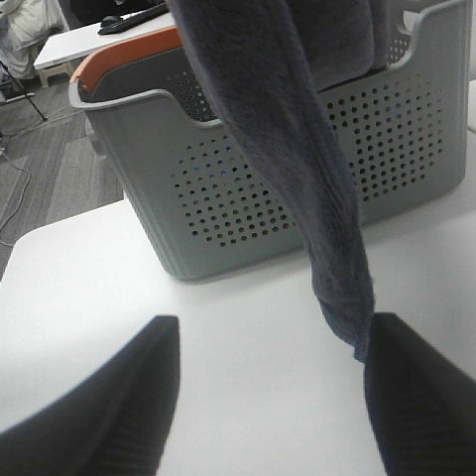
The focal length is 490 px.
Input: What is the fingertip distance to the grey perforated basket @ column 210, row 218?
Output: around 0.317 m
